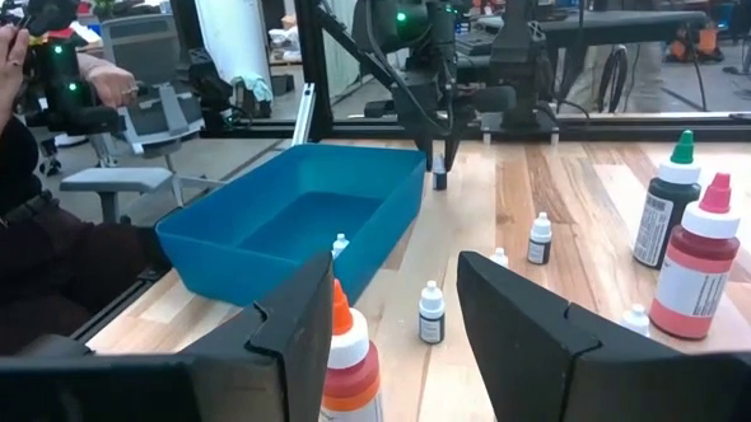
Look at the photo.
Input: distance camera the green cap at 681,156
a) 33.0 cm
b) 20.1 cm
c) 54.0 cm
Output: a
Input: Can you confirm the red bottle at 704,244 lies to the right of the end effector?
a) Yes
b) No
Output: a
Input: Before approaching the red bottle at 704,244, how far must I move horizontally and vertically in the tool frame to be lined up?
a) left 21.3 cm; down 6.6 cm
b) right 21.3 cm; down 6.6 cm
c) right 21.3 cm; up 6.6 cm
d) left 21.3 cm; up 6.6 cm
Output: b
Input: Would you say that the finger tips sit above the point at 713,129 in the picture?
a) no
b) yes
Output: a
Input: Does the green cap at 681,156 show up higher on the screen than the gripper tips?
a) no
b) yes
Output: b
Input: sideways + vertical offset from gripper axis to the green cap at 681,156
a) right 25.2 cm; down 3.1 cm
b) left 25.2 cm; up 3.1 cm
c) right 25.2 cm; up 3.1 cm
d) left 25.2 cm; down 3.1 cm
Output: a
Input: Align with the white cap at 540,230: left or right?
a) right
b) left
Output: a
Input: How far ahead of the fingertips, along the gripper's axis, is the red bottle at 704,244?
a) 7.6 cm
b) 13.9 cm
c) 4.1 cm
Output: b
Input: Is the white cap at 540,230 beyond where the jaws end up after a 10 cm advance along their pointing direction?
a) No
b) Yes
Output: b
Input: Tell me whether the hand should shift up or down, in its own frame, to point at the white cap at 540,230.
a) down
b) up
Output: a
